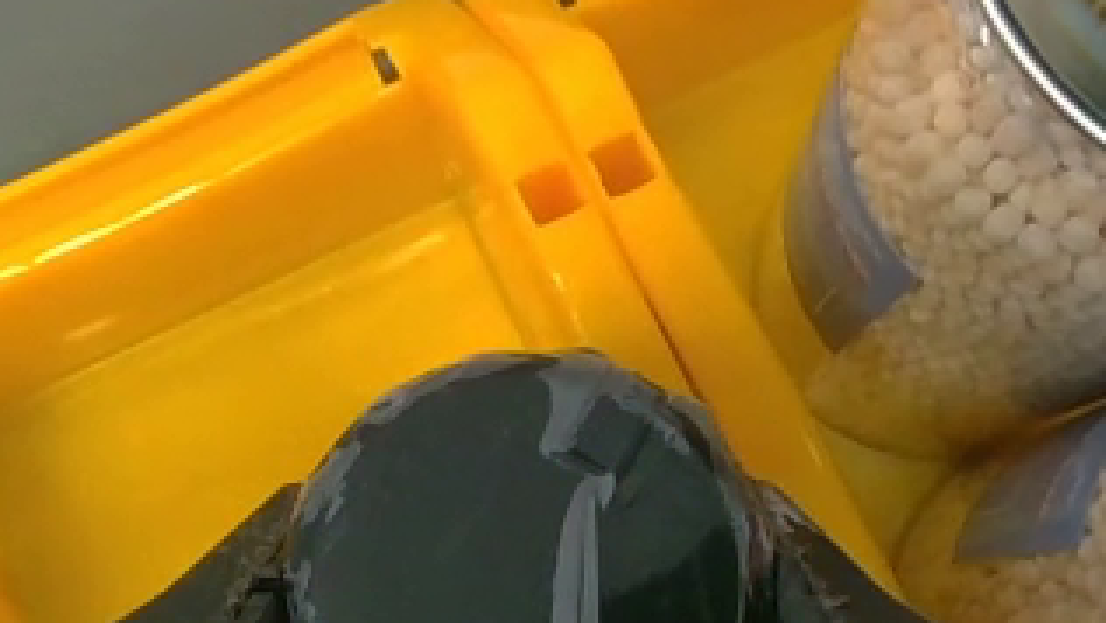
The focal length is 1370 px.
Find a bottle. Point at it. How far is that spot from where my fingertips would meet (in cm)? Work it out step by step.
Where the fingertips would meet: at (530, 518), depth ≈ 14.9 cm
Bottle: at (523, 603), depth ≈ 11.0 cm
Forward = object depth − fingertip depth = 11.0 − 14.9 = -3.9 cm
Right of the fingertips ≈ -0.1 cm
Down from the fingertips ≈ 0.2 cm
Distance = √(forward² + right² + down²) = √((-3.9)² + (-0.1)² + 0.2²) = 3.9 cm
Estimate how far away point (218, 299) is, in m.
0.239
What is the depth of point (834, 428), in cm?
22.8
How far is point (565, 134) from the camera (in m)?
0.169
